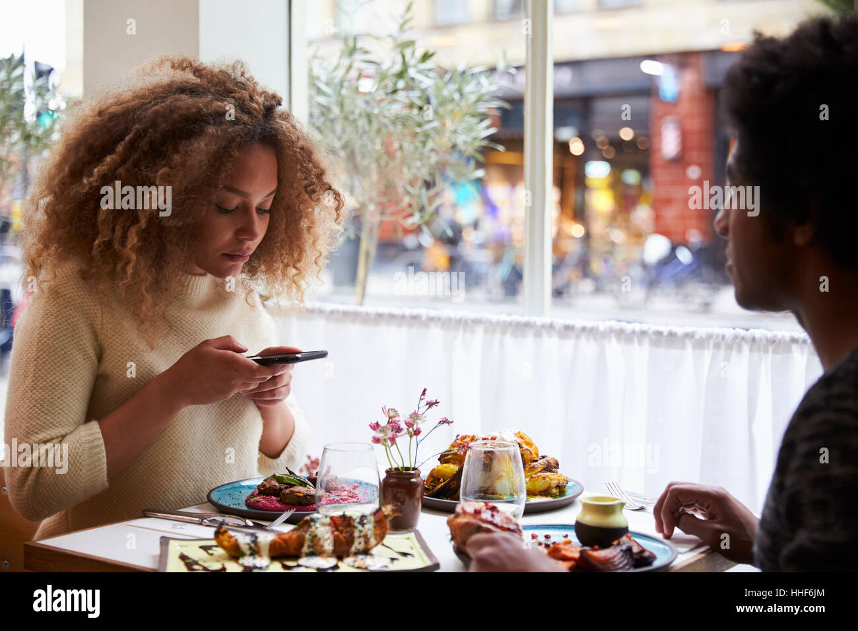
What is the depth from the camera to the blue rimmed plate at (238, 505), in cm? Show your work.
Edges: (207, 494), (314, 506)
Actual span across the view ~ 20.0 cm
Span in the image = sqrt((314 - 207)**2 + (506 - 494)**2) = 108 px
Focal length ~ 830 px
Depth = focal length * actual span / span in the image = 830 * 20.0 / 108 = 153.7 cm
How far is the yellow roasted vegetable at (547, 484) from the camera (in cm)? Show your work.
Edges: (525, 481), (568, 481)
Actual span across the view ~ 8.2 cm
Span in the image = 568 - 525 = 43 px
Depth = focal length * actual span / span in the image = 830 * 8.2 / 43 = 158.3 cm
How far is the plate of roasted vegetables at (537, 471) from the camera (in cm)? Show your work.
Edges: (425, 484), (582, 486)
Actual span across the view ~ 30.2 cm
Span in the image = sqrt((582 - 425)**2 + (486 - 484)**2) = 157 px
Depth = focal length * actual span / span in the image = 830 * 30.2 / 157 = 159.7 cm
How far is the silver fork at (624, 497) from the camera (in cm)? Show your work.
Edges: (604, 483), (645, 510)
Actual span across the view ~ 9.7 cm
Span in the image = sqrt((645 - 604)**2 + (510 - 483)**2) = 49 px
Depth = focal length * actual span / span in the image = 830 * 9.7 / 49 = 164.3 cm
